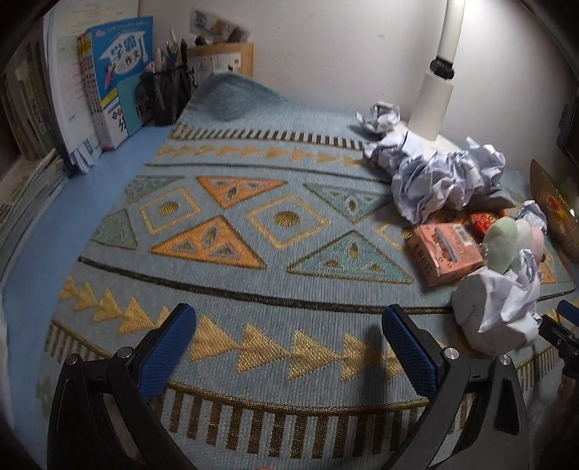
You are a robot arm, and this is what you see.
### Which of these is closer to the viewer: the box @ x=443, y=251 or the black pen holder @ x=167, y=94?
The box sits closer.

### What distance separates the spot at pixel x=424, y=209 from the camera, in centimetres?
Close to 15.1 centimetres.

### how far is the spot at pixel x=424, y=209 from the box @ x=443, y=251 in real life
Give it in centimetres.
The distance is about 4.1 centimetres.

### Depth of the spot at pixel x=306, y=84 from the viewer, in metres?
Somewhere near 0.283 metres.

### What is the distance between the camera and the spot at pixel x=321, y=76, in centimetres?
That's 27.2 centimetres.

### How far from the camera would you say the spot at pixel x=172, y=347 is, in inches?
Around 3.2 inches.

